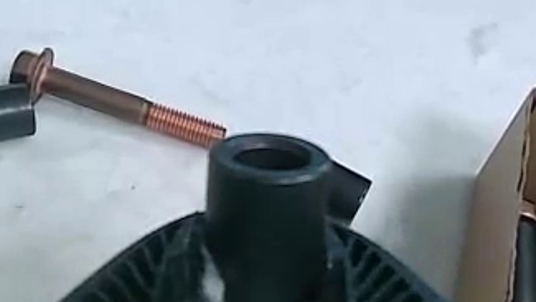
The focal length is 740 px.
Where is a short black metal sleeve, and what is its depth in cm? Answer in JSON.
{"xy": [268, 202], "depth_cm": 11.7}
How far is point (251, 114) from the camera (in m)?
0.28
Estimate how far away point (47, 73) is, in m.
0.26
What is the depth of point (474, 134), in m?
0.30
